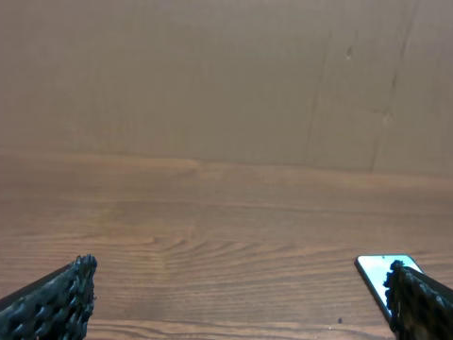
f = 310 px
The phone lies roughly 332mm from the fingertips.
